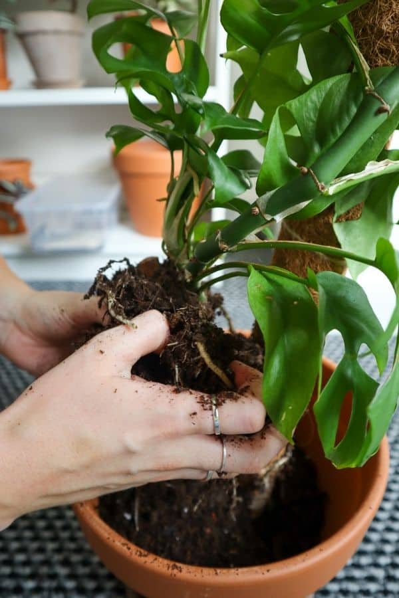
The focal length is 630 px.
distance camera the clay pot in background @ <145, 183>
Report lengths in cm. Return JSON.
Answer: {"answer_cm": 89.8}
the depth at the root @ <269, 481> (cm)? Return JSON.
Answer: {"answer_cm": 49.2}
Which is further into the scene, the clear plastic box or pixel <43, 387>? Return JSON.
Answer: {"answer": "clear plastic box"}
